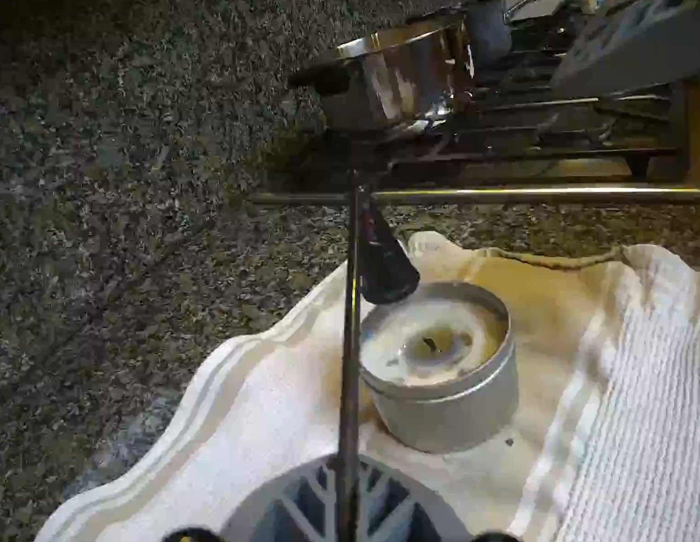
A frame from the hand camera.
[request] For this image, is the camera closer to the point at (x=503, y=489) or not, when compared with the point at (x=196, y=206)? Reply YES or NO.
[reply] YES
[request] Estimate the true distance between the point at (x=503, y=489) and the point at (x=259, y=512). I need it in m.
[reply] Straight line: 0.146 m.
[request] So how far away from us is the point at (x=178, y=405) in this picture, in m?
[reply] Its depth is about 0.314 m.
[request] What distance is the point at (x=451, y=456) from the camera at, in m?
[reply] 0.210 m.
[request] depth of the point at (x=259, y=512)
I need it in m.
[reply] Approximately 0.082 m.
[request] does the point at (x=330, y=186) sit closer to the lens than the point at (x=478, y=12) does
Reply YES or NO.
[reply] YES
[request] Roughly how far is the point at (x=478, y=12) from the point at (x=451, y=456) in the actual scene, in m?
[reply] 0.717 m
